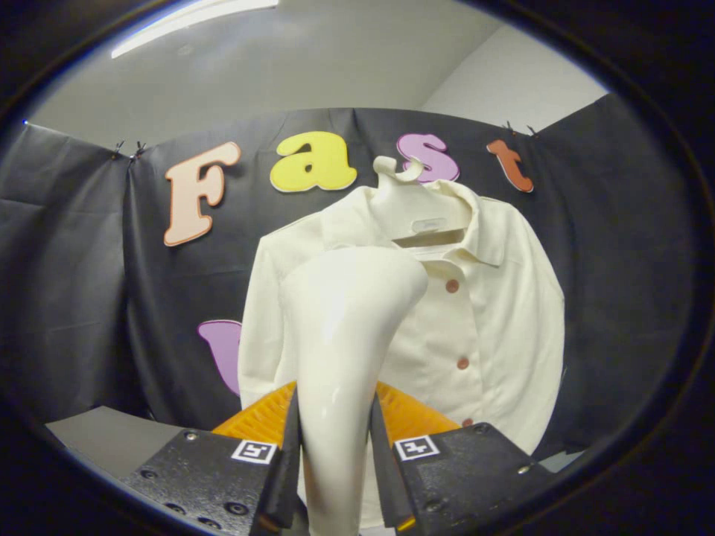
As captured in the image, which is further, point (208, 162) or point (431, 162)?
point (431, 162)

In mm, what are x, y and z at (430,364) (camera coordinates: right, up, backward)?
(77, -112, -225)

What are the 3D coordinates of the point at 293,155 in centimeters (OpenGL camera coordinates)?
(-17.4, 37.3, -61.3)

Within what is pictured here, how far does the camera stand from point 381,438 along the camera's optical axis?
7.1 centimetres

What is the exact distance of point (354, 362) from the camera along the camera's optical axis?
10.8cm

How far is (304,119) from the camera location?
0.66 metres

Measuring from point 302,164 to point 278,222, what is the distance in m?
0.21

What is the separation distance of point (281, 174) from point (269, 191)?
2.60 inches

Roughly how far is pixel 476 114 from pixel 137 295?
2065mm

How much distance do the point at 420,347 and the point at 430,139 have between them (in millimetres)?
796

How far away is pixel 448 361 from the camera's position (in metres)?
0.23

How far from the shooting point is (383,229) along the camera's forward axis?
10.42 inches

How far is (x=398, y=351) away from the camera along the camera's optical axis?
22.5 centimetres

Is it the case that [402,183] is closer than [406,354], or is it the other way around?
[406,354]

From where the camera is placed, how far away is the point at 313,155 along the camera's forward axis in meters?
0.62

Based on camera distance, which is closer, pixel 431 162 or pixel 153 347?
pixel 153 347

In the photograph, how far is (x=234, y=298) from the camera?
1.771 feet

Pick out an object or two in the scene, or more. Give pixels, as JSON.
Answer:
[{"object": "grey tabletop", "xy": [109, 439]}]
